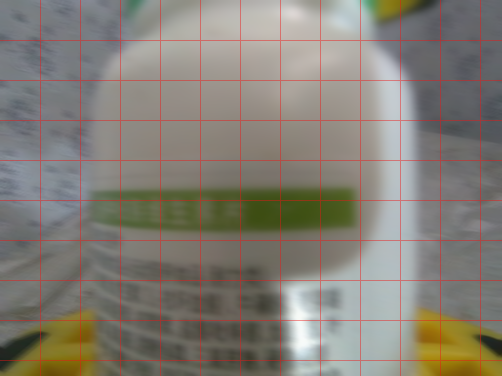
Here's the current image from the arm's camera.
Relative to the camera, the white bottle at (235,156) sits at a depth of 4 cm.
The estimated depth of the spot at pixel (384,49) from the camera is 60 cm.
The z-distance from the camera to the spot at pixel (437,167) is 48 cm.
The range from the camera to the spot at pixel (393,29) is 58 cm.
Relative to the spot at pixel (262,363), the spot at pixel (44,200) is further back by 42 cm.
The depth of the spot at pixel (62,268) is 40 cm.
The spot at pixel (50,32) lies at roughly 42 cm from the camera.
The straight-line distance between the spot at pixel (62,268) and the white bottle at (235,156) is 45 cm.
